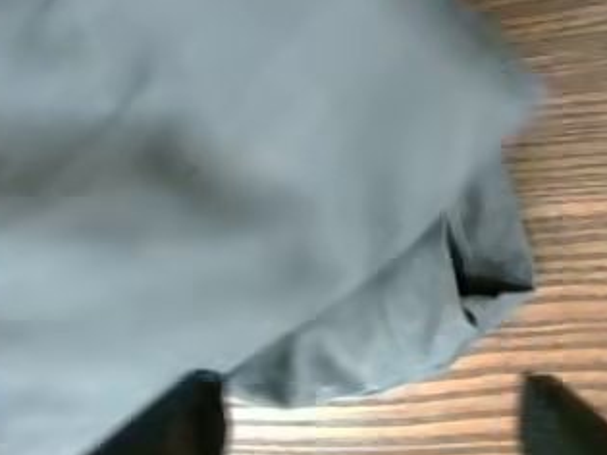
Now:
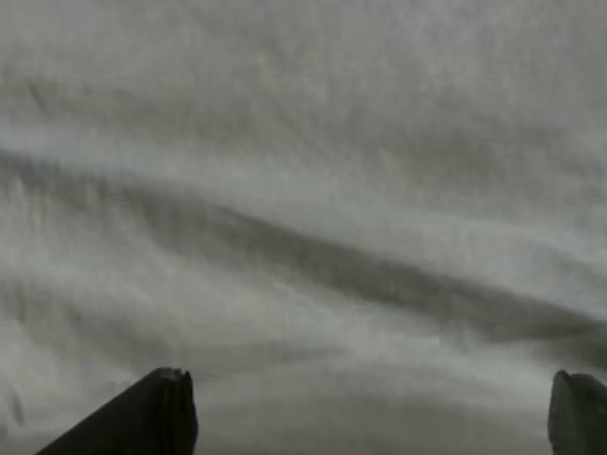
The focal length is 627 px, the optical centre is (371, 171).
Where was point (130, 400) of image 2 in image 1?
on the gripper
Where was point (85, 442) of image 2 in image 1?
on the gripper
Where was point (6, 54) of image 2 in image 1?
out of view
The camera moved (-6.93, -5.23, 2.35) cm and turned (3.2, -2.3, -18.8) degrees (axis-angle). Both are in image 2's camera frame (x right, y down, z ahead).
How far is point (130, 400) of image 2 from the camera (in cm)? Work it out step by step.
Match in image 1: it moves with the camera, so can't triangulate
Depth by eye ≈ 7.8 cm
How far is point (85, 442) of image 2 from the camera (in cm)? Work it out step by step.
Match in image 1: it moves with the camera, so can't triangulate
Depth by eye ≈ 6.7 cm
